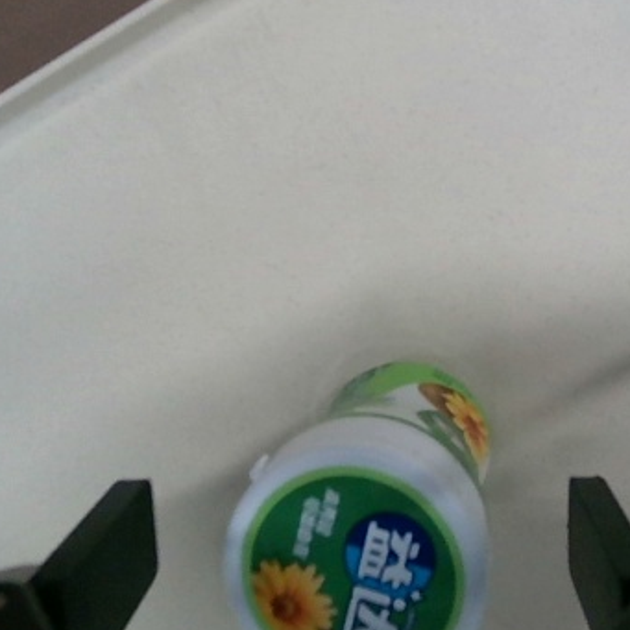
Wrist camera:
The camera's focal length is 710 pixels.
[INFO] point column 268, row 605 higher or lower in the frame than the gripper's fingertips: lower
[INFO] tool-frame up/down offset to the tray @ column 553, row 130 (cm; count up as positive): 7.8
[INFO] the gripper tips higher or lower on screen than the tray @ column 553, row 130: lower
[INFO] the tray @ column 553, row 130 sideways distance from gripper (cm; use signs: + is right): 5.2
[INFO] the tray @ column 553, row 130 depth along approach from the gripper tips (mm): 70
